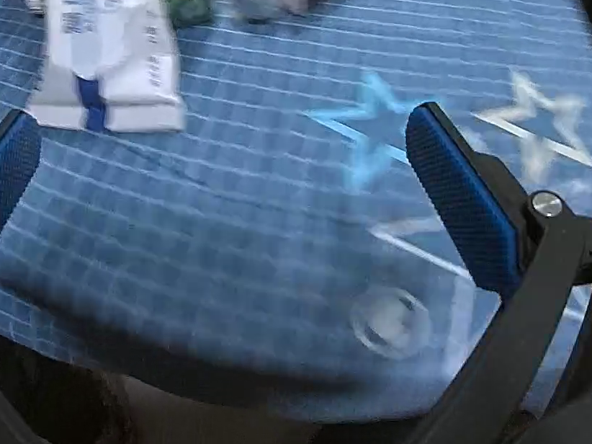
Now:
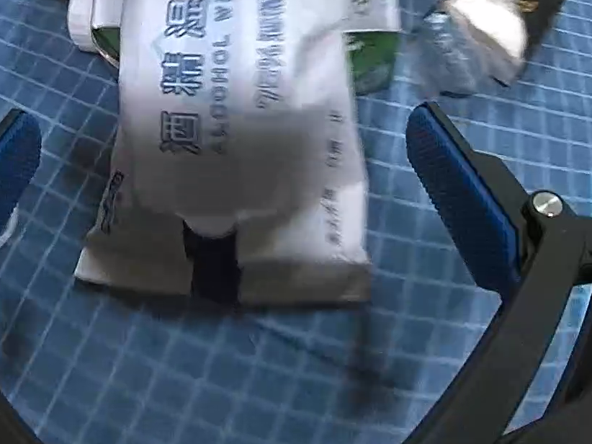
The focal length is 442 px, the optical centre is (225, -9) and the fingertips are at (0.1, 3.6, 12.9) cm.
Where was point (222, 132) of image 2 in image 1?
[90, 20]
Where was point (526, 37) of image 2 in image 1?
out of view
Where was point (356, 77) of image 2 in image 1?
[174, 2]
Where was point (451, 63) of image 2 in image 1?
[249, 0]
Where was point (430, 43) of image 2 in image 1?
out of view
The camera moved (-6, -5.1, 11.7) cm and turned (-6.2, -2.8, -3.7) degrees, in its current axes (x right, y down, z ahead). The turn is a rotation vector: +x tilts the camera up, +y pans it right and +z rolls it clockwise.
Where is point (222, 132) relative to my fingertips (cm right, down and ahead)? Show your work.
Same point in image 1: (90, 20)
Lens distortion: small
Corrected for the turn = (90, 20) rotated by (6.2, 2.8, 3.7) degrees = (113, -36)
Shift in y = -36 - 132 = -168 px
Pixels from centre = -36 - (-9) = -27 px
Depth = (focal length × move down - pixels from centre × move ahead) / shift = (442 × (-5.1) - (-27) × 11.7) / (-168) = (-2254.2 - (-315.9)) / (-168) = -1938.3 / (-168) = 11.5 cm
Right of the camera = (x - centre x) × depth / focal length = (222 - 225) × 11.5 / 442 = -0.1 cm
Down from the camera = (y - centre y) × depth / focal length = (132 - (-9)) × 11.5 / 442 = 3.7 cm
Offset = (right, down, depth) - fingertips = (-0.1, 3.7, 11.5) - (0.1, 3.6, 12.9) = (-0.2, 0.1, -1.4) cm
Between the fingers? yes
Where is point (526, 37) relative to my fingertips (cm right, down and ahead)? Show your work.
Same point in image 1: out of view, so can't triangulate
Depth ≈ 15.3 cm
Right of the camera ≈ 12.6 cm
Down from the camera ≈ 2.0 cm
Offset = (right, down, depth) - fingertips = (12.6, 2.0, 15.3) - (0.1, 3.6, 12.9) = (12.5, -1.6, 2.4) cm
Between the fingers? no
